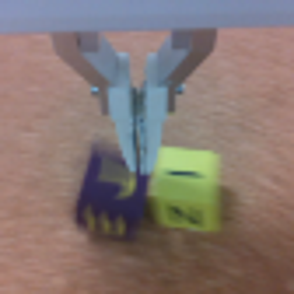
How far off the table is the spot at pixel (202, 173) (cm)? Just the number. 3.8
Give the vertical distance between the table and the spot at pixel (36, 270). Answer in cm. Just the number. 0.0
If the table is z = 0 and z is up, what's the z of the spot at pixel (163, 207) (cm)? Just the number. 2.4
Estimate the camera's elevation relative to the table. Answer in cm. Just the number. 21.0
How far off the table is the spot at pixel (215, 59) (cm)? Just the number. 0.0
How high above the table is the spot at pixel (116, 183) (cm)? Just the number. 5.2
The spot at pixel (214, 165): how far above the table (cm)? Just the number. 3.7
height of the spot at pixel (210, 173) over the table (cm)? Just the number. 3.8
